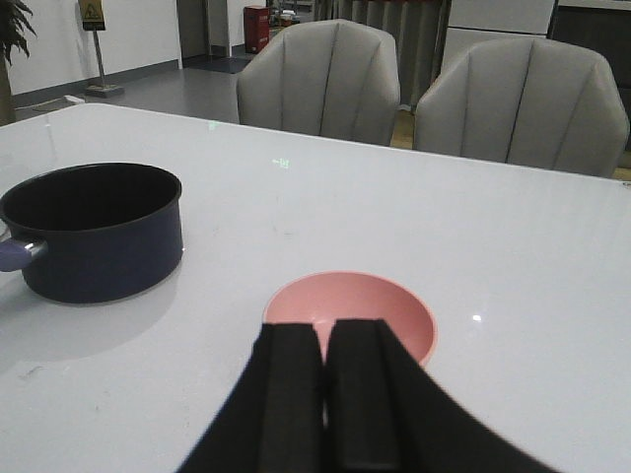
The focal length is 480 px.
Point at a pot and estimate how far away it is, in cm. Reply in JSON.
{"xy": [80, 245], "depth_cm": 43.2}
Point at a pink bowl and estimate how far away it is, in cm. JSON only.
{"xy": [320, 298], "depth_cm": 43.0}
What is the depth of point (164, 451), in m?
0.33
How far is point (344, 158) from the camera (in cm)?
86.6
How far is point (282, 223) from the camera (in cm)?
63.6
